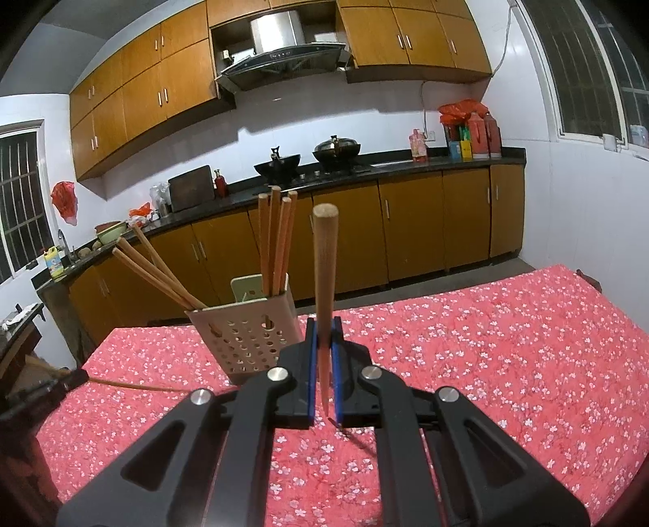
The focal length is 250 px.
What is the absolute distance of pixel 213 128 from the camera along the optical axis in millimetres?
1640

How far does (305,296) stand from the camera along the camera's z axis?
1614 mm

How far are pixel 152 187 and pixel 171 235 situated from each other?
2.372ft

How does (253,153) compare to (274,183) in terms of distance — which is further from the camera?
(253,153)

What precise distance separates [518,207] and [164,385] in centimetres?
209.8

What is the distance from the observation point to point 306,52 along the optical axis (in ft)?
3.642

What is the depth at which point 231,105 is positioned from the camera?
1.489 metres

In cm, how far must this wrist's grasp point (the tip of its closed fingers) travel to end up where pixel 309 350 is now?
3.5

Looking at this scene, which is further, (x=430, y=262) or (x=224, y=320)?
(x=430, y=262)

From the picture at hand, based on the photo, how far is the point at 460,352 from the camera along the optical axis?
304 millimetres

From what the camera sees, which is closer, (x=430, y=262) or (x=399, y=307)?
(x=399, y=307)

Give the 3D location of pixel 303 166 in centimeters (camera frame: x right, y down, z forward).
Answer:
(-15.1, -73.8, 178.4)

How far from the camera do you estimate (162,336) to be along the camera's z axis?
46.3 centimetres

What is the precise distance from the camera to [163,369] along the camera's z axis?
1.207ft

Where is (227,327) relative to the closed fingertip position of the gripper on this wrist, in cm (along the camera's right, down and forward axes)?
(-11.8, 4.1, 15.2)

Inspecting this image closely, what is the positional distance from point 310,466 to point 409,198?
140.3cm

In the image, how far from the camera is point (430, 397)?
7.2cm

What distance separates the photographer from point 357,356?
9.3 cm

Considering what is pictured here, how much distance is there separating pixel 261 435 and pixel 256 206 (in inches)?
55.39

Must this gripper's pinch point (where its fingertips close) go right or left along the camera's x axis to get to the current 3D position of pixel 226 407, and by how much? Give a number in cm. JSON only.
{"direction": "left", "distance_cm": 3.4}

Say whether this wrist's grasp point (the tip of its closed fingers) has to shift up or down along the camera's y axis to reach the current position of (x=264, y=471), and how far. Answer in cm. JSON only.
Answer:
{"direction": "down", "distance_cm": 1.8}

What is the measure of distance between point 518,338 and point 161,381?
0.600 m

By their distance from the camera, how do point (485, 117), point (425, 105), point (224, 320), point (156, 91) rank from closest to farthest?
point (224, 320) < point (156, 91) < point (485, 117) < point (425, 105)

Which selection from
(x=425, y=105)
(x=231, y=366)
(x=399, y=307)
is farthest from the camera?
(x=425, y=105)

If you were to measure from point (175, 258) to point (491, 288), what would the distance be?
1680mm

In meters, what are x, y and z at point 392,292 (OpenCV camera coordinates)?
(0.451, 0.186, 1.579)

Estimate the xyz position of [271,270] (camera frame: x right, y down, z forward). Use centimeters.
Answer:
(-5.1, 0.6, 24.2)
